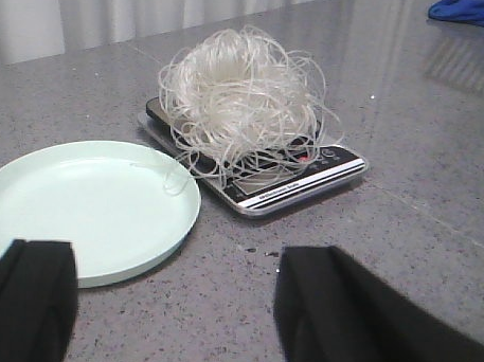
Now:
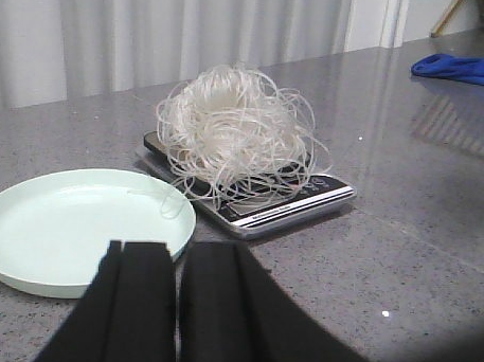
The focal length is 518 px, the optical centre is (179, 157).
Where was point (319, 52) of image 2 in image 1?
out of view
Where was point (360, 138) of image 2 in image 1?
[372, 96]
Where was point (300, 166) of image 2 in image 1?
[309, 140]
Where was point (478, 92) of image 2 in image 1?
out of view
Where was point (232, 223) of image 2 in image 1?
[238, 204]
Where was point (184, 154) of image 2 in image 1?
[188, 127]
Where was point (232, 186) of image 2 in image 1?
[238, 163]
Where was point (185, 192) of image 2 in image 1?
[190, 168]
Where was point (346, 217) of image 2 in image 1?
[356, 191]
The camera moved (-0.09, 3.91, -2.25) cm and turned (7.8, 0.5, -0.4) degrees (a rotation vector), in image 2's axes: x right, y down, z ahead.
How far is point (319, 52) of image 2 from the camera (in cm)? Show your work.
Same point in image 1: out of view, so can't triangulate
Depth by eye ≈ 114.8 cm
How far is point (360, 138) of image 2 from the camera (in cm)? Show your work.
Same point in image 1: (372, 96)
Lens distortion: small
Corrected for the turn = (372, 96) rotated by (-7.8, -0.5, 0.4) degrees = (366, 168)
Disparity in y = 168 − 138 = 30 px
Pixels from centre = 168 − 157 = 11 px
Depth = (focal length × move down − pixels from centre × move ahead) ÷ disparity = (518 × 3.91 − 11 × (-2.25)) ÷ 30 = (2025.38 − (-24.75)) ÷ 30 = 2050.13 ÷ 30 = 68.3 cm
